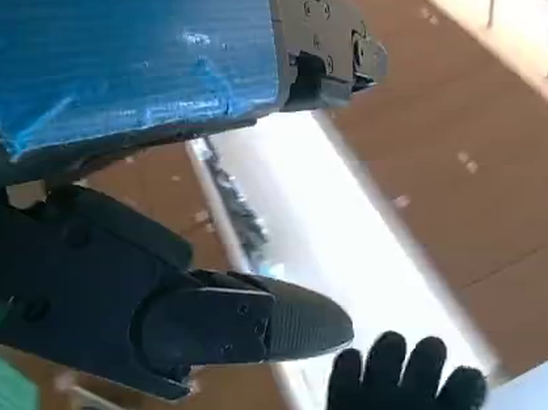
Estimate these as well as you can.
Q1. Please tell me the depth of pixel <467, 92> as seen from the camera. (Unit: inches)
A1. 95.6 inches

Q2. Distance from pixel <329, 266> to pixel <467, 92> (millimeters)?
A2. 1064 millimeters

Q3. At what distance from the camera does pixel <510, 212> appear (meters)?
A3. 2.045 meters

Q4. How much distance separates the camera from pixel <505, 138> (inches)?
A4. 88.0 inches

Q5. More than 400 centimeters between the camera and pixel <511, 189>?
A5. no

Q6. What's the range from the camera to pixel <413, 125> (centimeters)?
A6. 242.4 centimeters

